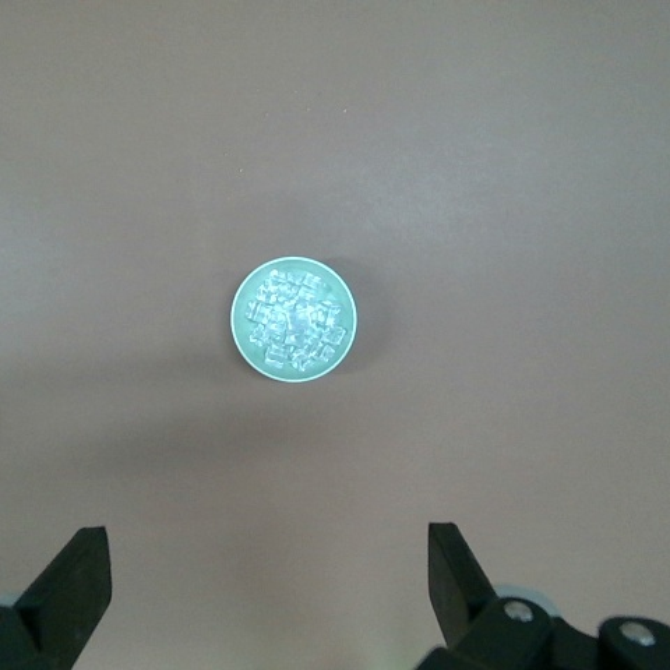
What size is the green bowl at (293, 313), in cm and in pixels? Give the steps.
True size: about 13.7 cm
Edge pixels: (231, 319), (356, 319)
Size in pixels = 356 - 231 = 125 px
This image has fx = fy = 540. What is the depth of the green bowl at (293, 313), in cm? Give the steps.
Distance from the camera = focal length * true size / size in pixels = 540 * 13.7 / 125 = 59.2 cm
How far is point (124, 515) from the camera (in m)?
0.678
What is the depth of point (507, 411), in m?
0.632
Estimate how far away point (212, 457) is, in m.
0.660
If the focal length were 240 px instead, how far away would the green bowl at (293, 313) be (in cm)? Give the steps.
Distance from the camera = focal length * true size / size in pixels = 240 * 13.7 / 125 = 26.3 cm
